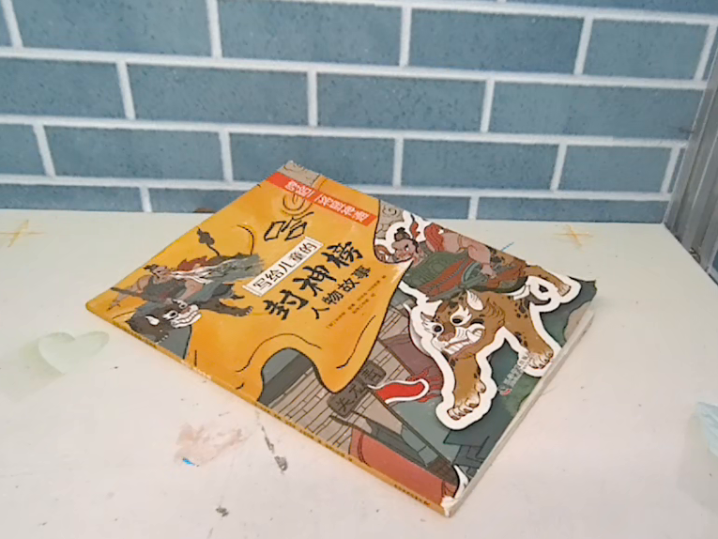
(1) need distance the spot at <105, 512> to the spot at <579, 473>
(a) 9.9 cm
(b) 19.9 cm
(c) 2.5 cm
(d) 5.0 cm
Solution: b
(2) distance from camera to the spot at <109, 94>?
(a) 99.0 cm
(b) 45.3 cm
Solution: b
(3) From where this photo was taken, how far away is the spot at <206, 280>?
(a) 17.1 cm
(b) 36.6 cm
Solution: b
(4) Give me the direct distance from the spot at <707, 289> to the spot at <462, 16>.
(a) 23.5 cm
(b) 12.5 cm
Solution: a
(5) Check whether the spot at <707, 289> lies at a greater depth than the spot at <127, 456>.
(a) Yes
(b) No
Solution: a
